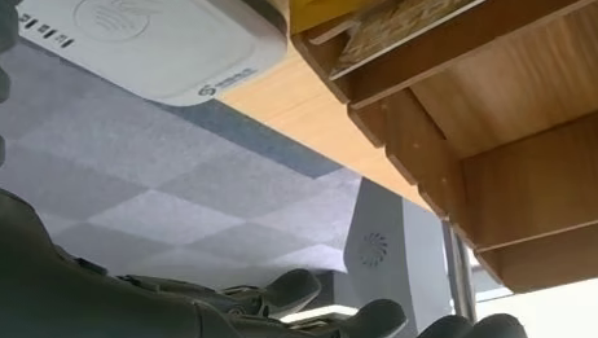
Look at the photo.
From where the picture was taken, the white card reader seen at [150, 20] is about 25.7 cm away.
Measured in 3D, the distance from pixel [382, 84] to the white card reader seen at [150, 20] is 11.0 cm.
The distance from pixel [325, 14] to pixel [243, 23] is 6.7 cm.
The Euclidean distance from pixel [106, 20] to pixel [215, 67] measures 5.5 cm.
